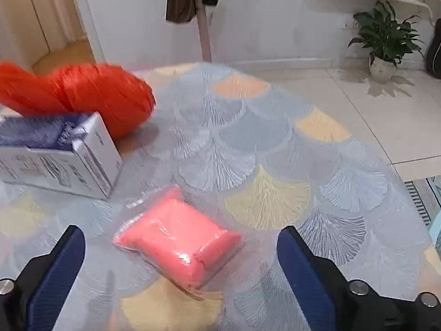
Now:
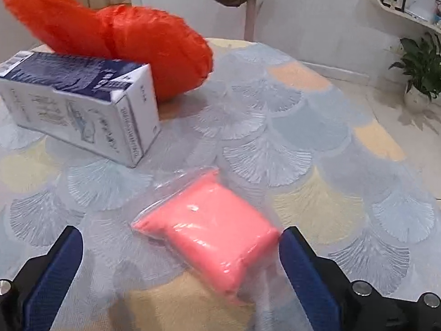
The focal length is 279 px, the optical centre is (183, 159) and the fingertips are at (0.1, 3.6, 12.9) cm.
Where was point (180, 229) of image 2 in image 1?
[151, 241]
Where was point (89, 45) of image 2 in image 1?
[48, 105]
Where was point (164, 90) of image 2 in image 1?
[118, 130]
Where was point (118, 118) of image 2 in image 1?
[83, 163]
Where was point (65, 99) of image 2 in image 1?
[38, 155]
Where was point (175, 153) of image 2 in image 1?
[138, 180]
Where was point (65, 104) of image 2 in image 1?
[39, 158]
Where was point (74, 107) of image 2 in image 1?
[48, 159]
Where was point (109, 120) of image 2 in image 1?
[77, 166]
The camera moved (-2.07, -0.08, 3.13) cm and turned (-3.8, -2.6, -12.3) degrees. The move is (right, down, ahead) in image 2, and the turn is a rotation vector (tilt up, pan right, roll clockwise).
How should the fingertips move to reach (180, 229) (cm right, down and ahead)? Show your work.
In image 1: (151, 241)
Lens distortion: too large to triangulate
Depth ≈ 12.5 cm
Right of the camera = (x - centre x) · depth / focal length = (180 - 183) · 12.5 / 279 = -0.1 cm
Down from the camera = (y - centre y) · depth / focal length = (229 - 159) · 12.5 / 279 = 3.1 cm
Offset = (right, down, depth) - fingertips = (-0.1, 3.1, 12.5) - (0.1, 3.6, 12.9) = (-0.2, -0.5, -0.4) cm
Between the fingers? yes
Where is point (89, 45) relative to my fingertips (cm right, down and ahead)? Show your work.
In image 1: (48, 105)
Lens distortion: too large to triangulate
Depth ≈ 15.2 cm
Right of the camera ≈ -5.7 cm
Down from the camera ≈ -7.0 cm
Offset = (right, down, depth) - fingertips = (-5.7, -7.0, 15.2) - (0.1, 3.6, 12.9) = (-5.8, -10.6, 2.3) cm
Between the fingers? no
